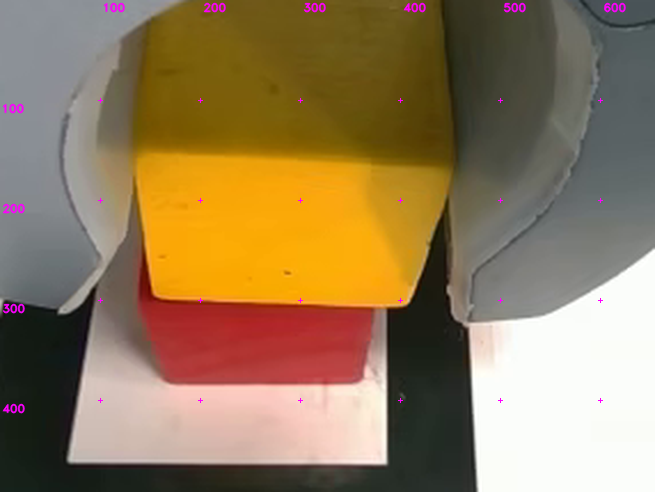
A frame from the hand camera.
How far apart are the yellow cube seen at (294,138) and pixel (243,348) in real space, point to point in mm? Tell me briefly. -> Roughly 68 mm in a straight line.
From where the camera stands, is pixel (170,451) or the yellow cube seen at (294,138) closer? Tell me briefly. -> The yellow cube seen at (294,138).
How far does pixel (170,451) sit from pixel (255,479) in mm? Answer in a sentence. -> The distance is about 17 mm.
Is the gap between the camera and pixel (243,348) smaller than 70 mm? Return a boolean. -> false
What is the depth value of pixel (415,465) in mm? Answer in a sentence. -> I'd say 180 mm.
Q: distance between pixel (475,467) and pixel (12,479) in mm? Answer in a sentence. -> They're about 89 mm apart.
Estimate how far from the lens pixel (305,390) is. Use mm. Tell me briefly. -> 187 mm or so.
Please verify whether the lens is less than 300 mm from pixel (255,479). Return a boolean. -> true
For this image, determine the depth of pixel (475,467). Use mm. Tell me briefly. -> 180 mm, roughly.
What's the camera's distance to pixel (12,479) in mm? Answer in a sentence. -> It's about 177 mm away.
